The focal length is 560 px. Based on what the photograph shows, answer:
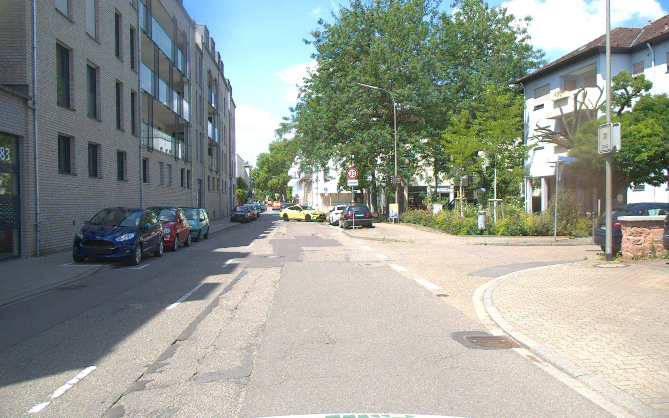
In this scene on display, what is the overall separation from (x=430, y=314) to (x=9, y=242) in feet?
50.3

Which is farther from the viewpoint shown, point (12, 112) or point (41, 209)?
point (41, 209)

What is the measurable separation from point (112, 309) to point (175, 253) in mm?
10480

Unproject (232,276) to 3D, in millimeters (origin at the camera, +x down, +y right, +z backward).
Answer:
(1485, -2351, -12318)

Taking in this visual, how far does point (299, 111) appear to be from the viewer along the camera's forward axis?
44303mm

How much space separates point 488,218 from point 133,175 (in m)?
16.2

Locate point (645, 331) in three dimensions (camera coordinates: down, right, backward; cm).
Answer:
(137, 347, -641)

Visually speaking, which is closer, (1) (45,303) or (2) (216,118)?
(1) (45,303)

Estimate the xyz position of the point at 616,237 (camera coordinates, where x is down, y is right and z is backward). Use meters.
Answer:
(0.82, 7.60, -15.47)

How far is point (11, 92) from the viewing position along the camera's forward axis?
590 inches

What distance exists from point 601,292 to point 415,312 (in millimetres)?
3339

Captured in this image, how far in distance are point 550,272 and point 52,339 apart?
969 centimetres

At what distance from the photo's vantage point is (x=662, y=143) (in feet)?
69.4

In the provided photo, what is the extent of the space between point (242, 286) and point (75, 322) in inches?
135

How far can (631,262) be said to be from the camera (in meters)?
13.4

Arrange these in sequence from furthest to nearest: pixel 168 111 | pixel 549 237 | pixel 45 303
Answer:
pixel 168 111 → pixel 549 237 → pixel 45 303

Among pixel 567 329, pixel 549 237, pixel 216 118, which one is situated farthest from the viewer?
pixel 216 118

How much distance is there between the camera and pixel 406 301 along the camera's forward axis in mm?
8798

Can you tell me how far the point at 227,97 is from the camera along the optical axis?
65.4 m

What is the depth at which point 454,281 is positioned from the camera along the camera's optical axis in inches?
434

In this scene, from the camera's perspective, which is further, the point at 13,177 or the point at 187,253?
the point at 187,253

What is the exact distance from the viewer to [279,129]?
50594 mm

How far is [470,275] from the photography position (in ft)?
40.3
